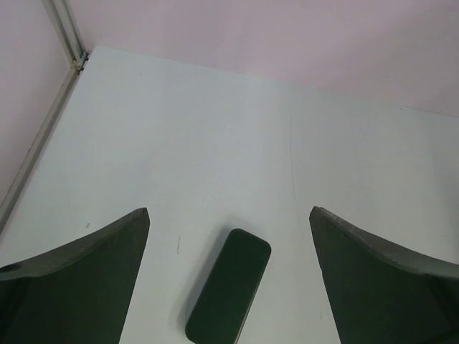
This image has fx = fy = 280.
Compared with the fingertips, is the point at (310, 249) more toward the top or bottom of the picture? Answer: bottom
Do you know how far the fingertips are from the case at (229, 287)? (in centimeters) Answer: approx 27.7 centimeters
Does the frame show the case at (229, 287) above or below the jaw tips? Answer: below
